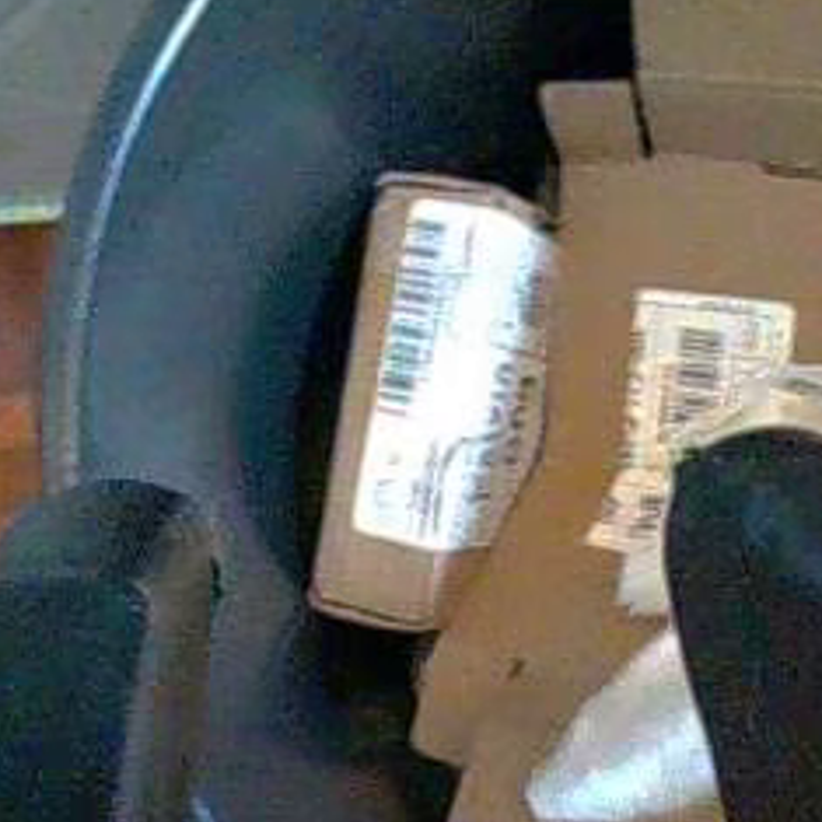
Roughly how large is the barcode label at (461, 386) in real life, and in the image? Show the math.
Real size ≈ 9.8 cm
Opposite edges: (433, 551), (492, 206)
Size in pixels = sqrt((492 - 433)^2 + (551 - 206)^2) = 350 px
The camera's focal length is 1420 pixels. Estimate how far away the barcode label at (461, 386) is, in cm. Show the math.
Distance from the camera = focal length * real size / size in pixels = 1420 * 9.8 / 350 = 39.8 cm
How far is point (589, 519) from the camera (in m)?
0.410
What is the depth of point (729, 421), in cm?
39.6
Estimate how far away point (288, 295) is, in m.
0.396
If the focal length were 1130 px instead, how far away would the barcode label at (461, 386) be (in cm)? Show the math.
Distance from the camera = focal length * real size / size in pixels = 1130 * 9.8 / 350 = 31.6 cm
